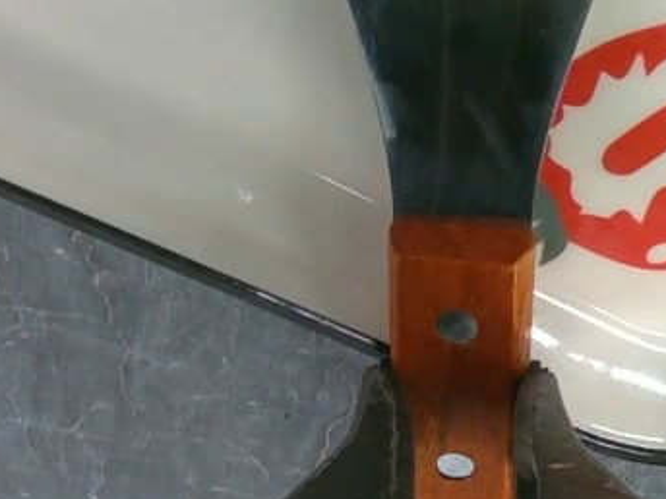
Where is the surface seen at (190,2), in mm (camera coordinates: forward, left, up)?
(136, 21, 38)

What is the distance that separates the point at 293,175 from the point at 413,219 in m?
0.03

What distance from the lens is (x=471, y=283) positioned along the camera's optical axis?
129mm

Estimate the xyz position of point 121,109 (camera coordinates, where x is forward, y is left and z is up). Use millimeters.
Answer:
(150, 34, 23)

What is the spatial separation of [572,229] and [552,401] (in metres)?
0.04

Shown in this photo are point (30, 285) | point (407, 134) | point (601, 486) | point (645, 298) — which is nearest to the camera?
point (601, 486)

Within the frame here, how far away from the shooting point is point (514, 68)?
117mm

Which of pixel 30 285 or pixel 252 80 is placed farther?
pixel 30 285

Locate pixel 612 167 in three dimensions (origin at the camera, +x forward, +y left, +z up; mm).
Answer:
(134, -47, 14)

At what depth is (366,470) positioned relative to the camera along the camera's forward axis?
0.10 meters

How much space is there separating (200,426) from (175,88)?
3.97 inches

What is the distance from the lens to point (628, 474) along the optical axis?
19.2 cm

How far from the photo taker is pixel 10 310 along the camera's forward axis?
8.00 inches

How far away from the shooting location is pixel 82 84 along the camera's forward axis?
0.489ft

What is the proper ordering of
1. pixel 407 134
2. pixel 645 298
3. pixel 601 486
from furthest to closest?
pixel 645 298
pixel 407 134
pixel 601 486

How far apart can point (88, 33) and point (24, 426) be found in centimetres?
12.9

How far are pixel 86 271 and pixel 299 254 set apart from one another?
5.6 cm

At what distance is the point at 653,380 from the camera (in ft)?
0.52

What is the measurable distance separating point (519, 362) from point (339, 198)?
0.04 meters

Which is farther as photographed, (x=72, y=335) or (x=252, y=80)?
(x=72, y=335)

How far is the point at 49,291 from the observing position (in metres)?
0.20

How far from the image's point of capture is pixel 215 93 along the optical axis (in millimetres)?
145
